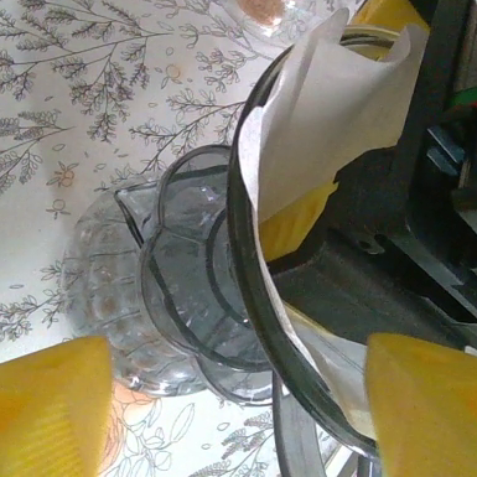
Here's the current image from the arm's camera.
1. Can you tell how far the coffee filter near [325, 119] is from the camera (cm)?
Approximately 11.5 cm.
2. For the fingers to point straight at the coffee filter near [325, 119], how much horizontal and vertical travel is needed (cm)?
Right 2.1 cm; up 3.5 cm.
